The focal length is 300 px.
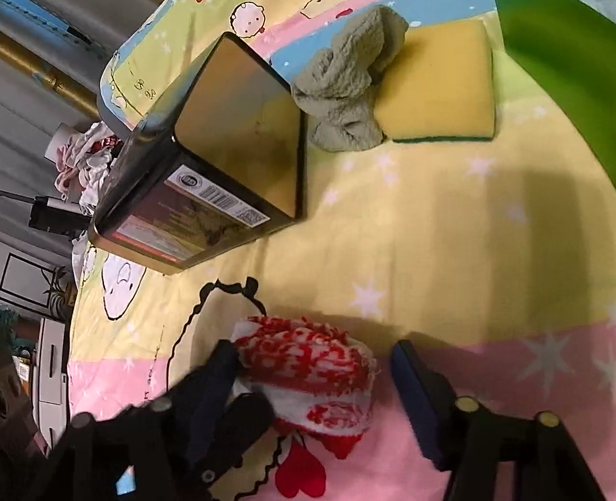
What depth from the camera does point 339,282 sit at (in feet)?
0.487

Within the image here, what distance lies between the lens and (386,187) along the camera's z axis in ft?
0.506

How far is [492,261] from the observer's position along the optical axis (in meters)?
0.108

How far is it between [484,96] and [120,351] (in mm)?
387

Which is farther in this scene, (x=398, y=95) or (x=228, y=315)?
(x=228, y=315)

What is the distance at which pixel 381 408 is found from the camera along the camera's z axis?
11.0cm

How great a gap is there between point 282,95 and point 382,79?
0.278 ft

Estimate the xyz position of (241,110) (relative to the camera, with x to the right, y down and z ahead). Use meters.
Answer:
(-0.038, -0.080, 0.154)

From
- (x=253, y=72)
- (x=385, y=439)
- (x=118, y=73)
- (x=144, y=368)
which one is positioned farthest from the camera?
(x=118, y=73)

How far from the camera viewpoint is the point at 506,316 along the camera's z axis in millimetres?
97

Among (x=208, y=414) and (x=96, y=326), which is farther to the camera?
(x=96, y=326)

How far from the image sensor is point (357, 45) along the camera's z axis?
10.9 cm

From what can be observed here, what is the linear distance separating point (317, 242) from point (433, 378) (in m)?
0.101

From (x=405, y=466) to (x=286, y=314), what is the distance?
0.099m

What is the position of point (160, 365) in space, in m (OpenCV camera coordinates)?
(-0.124, 0.093, 0.213)

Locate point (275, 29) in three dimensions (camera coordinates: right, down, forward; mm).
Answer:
(-54, -350, 373)

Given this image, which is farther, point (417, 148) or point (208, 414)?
point (417, 148)

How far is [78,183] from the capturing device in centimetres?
64.3

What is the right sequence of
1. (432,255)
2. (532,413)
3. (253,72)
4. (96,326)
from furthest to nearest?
(96,326), (253,72), (432,255), (532,413)

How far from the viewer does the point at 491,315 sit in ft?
0.330

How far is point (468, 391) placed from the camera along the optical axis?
0.094 metres

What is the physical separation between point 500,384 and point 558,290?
44 millimetres

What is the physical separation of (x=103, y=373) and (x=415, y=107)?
0.415m
